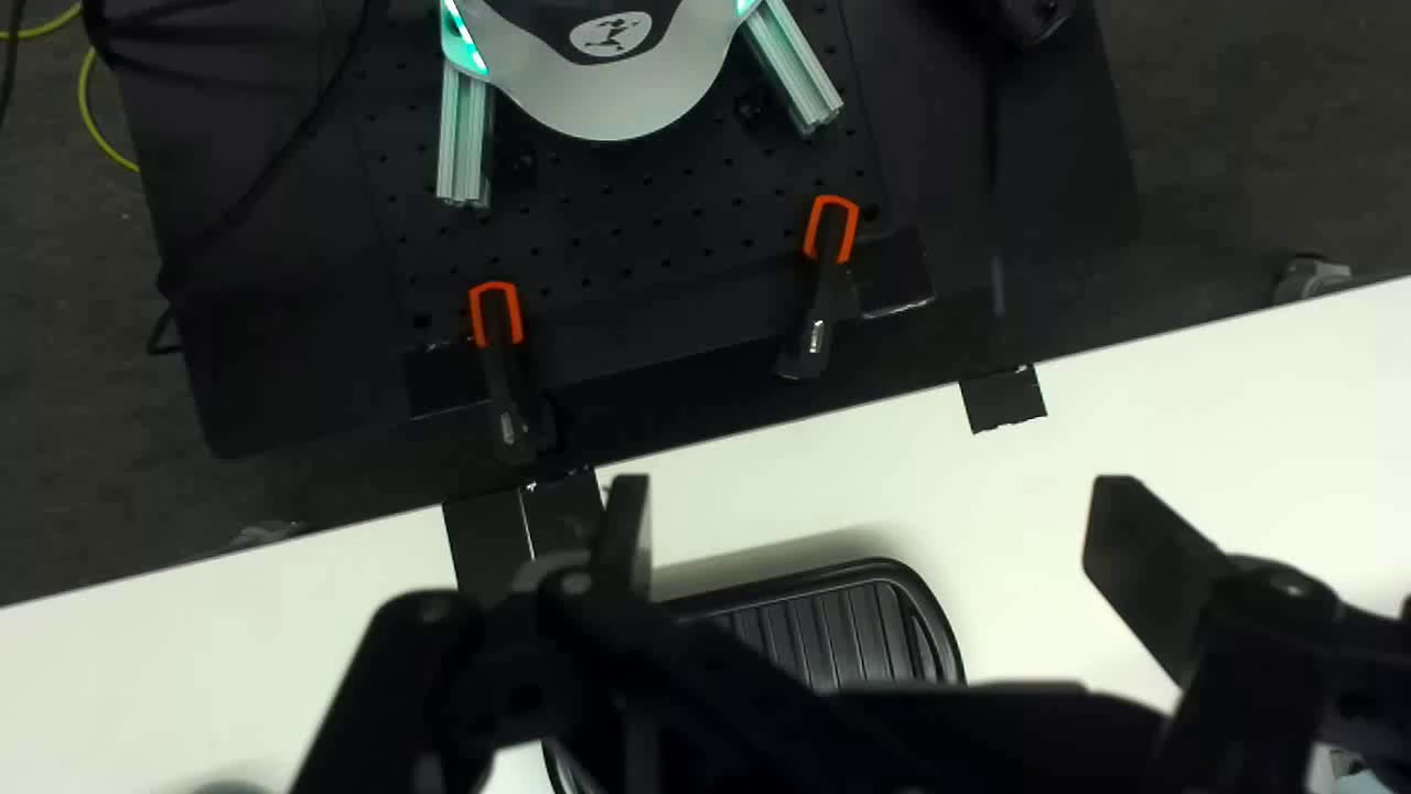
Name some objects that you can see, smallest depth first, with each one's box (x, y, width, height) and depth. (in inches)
orange black clamp: [468, 281, 86, 184], 18.5 in
orange black clamp: [775, 195, 86, 184], 19.2 in
black perforated metal plate: [348, 0, 538, 345], 19.7 in
black perforated metal plate: [112, 0, 1023, 468], 19.8 in

